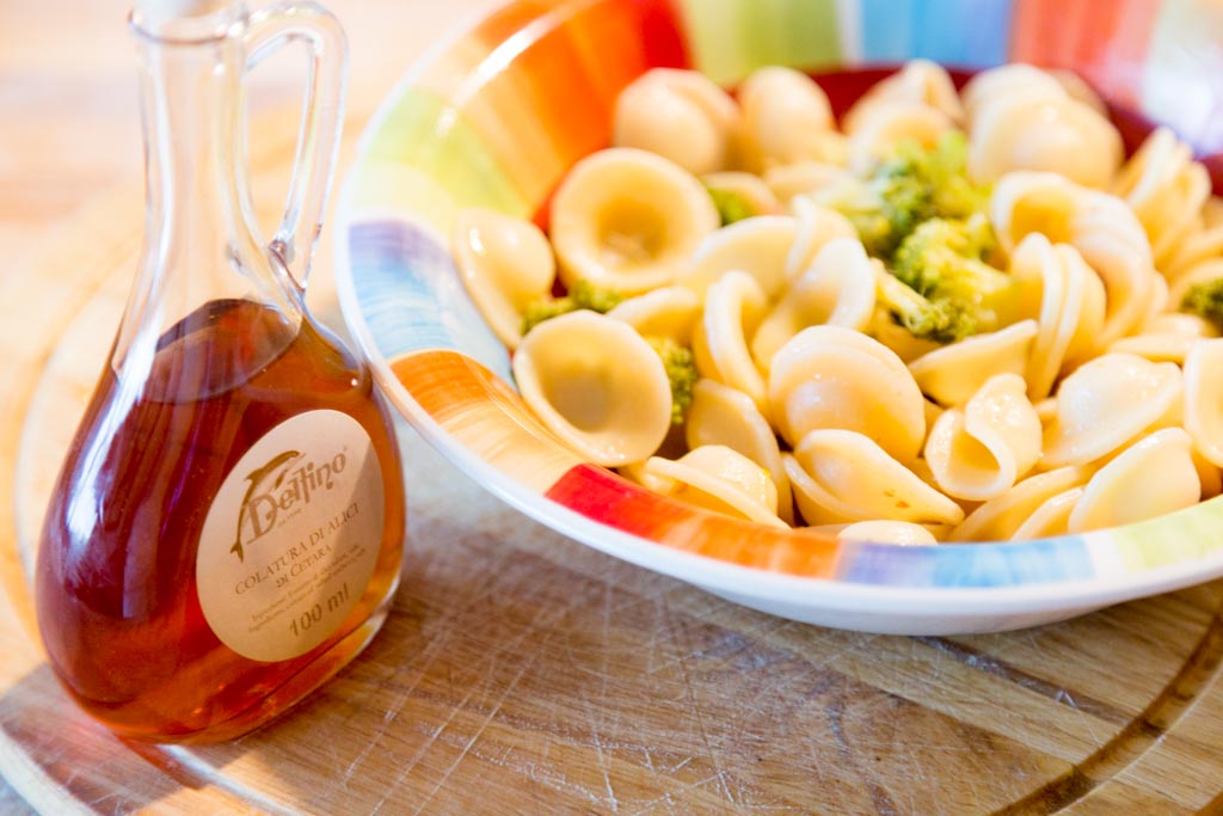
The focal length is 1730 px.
depth check: the green broccoli at pixel (x=908, y=194) beyond the orecchiette pasta at pixel (x=861, y=483)? True or false?

true

Are the camera and the oval paper label at pixel (x=292, y=538) separated by more than 40 cm? True or false?

false

What depth does the camera see the surface at (x=153, y=26) at?

about 21.7 cm

The surface at (x=1211, y=429) or the surface at (x=854, y=594): which one is nearer the camera?

the surface at (x=854, y=594)

Camera-to-surface at (x=735, y=61) range?

about 36.7 cm

What's the as-the-crow-flies distance from the oval paper label at pixel (x=292, y=538) to the orecchiette pasta at pixel (x=861, y=483)?

about 8.6 cm

